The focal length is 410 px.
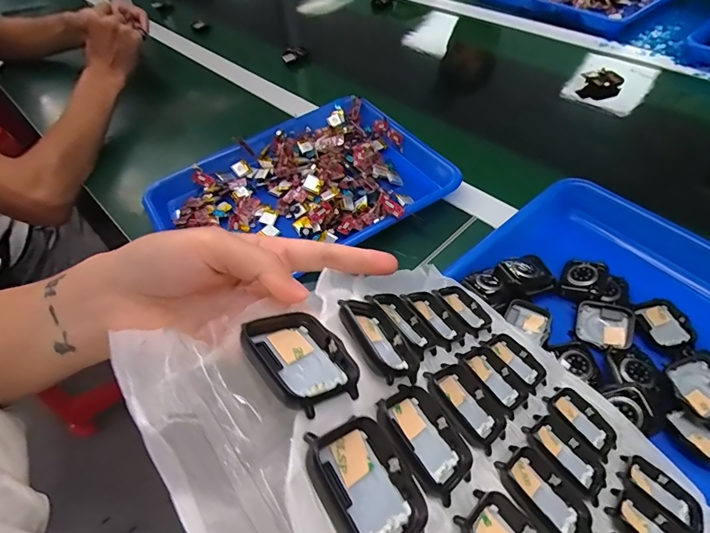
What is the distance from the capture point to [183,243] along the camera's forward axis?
0.639ft

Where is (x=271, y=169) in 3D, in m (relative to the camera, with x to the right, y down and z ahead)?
(-0.107, -0.125, 0.532)

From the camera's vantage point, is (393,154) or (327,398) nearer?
(327,398)

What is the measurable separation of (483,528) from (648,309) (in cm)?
27.9

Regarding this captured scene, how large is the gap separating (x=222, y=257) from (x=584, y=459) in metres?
0.232

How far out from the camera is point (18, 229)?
81.8cm

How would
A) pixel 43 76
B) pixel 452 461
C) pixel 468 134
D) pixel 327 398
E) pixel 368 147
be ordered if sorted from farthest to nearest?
pixel 468 134 → pixel 43 76 → pixel 368 147 → pixel 452 461 → pixel 327 398

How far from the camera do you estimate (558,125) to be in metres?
1.735

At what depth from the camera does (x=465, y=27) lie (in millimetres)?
1320

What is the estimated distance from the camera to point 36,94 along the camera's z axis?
1.298 m

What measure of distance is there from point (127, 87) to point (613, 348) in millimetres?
842

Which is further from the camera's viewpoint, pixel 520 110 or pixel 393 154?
pixel 520 110

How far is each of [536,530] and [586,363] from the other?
0.190 meters

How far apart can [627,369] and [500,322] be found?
0.098m

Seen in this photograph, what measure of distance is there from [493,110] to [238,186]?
54.94 inches

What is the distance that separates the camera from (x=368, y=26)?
1345 mm

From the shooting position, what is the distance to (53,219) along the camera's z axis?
608 millimetres

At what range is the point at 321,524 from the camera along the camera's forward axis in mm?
122

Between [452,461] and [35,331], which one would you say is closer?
[452,461]

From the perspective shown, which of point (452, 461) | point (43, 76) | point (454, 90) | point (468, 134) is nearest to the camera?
point (452, 461)

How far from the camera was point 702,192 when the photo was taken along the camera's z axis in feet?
2.967

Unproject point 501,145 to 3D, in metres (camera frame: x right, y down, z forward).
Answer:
(0.624, -0.514, 1.764)

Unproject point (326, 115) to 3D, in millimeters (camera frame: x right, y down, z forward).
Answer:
(-40, -211, 578)
